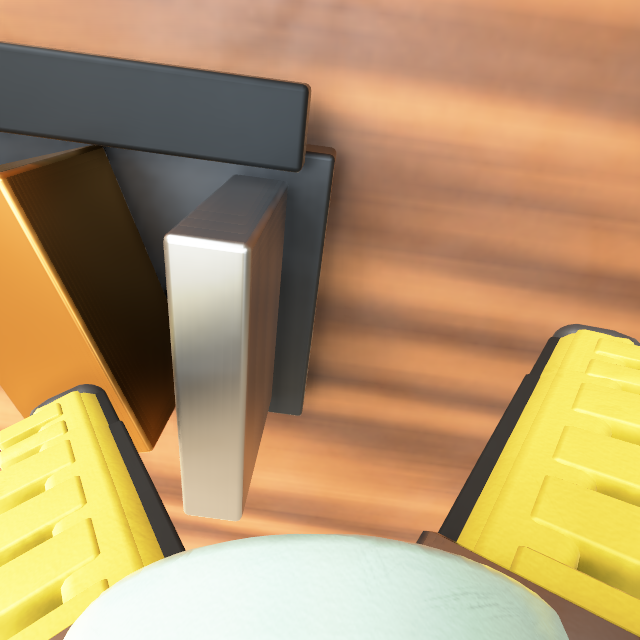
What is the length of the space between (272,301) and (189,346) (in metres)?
0.045

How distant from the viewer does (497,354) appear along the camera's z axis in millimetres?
199

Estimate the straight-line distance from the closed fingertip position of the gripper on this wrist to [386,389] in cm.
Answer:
10.4

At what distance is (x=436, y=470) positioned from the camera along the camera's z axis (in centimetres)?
24.1

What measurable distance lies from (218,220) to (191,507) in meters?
0.095

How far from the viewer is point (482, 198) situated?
163mm

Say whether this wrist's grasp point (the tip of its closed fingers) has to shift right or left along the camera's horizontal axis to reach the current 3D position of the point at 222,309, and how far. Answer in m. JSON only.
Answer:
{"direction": "left", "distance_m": 0.025}

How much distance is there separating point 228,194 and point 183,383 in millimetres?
55

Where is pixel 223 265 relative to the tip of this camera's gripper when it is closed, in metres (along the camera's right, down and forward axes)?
(-0.023, -0.035, -0.022)

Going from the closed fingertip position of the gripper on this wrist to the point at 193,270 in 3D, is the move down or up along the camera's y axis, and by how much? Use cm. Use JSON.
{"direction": "up", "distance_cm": 3.4}

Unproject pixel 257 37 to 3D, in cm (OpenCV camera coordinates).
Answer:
(-2.1, -9.4, 14.1)

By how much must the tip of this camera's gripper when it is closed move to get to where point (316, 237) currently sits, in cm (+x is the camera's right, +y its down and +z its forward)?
(-0.3, -5.3, 4.1)

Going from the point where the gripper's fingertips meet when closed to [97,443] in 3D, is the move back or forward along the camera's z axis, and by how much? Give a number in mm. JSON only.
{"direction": "back", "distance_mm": 27}

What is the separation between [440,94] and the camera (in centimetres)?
14.6

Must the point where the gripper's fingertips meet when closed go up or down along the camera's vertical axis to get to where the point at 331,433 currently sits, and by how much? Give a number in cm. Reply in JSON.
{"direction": "down", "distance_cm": 4.0}

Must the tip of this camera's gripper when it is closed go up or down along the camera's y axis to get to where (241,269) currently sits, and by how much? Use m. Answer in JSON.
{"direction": "up", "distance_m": 0.034}

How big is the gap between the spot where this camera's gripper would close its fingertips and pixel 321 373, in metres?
0.095

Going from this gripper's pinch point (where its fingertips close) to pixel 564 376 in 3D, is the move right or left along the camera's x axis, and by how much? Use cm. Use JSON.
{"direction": "right", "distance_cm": 4.7}

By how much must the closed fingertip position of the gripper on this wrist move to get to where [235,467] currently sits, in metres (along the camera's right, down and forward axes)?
(-0.027, 0.022, 0.012)

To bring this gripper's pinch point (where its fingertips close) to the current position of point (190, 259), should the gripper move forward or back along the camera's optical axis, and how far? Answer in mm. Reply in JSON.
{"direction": "back", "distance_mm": 22}
